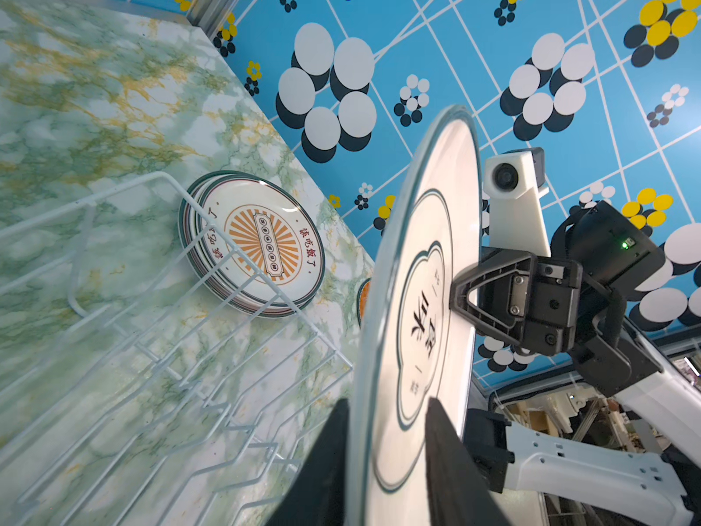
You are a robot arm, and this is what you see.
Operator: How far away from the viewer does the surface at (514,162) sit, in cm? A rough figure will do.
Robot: 21 centimeters
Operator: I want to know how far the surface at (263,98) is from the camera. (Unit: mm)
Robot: 611 millimeters
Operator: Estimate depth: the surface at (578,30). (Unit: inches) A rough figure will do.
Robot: 15 inches
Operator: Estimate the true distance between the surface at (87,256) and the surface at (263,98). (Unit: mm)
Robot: 450 millimeters
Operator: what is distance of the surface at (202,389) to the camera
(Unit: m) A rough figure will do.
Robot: 0.31 meters
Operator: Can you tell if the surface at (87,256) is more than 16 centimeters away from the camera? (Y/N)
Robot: Y
